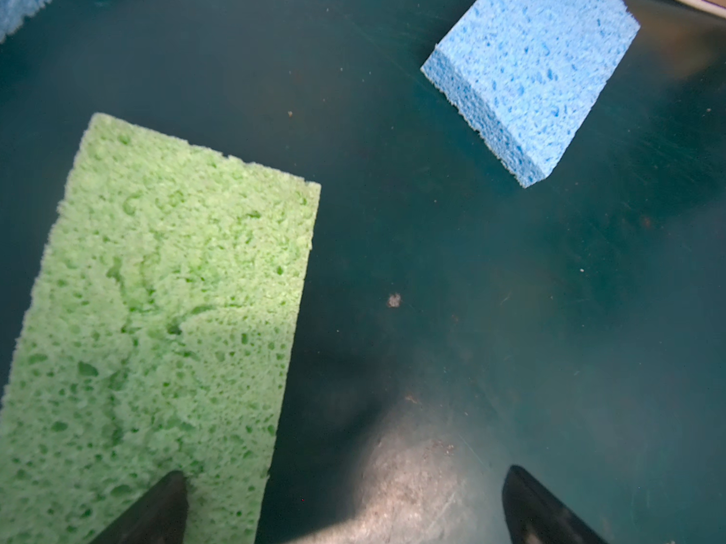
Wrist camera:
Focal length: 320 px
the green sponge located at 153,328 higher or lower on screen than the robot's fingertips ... higher
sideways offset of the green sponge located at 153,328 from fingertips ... left: 5.2 centimetres
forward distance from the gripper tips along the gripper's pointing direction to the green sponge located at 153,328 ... 1.5 centimetres
